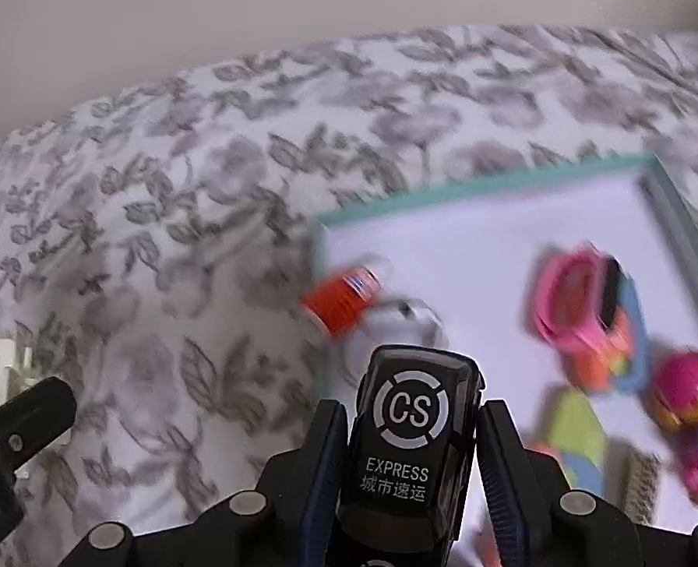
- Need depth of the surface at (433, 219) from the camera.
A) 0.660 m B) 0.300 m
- B
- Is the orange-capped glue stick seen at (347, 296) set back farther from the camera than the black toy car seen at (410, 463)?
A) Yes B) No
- A
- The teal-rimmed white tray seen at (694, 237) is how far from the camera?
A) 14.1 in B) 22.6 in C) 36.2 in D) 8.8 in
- D
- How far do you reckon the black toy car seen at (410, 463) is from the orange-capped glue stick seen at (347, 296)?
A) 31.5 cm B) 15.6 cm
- B
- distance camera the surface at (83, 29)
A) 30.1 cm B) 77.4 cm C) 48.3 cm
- C
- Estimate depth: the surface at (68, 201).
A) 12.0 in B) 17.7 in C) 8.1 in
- B
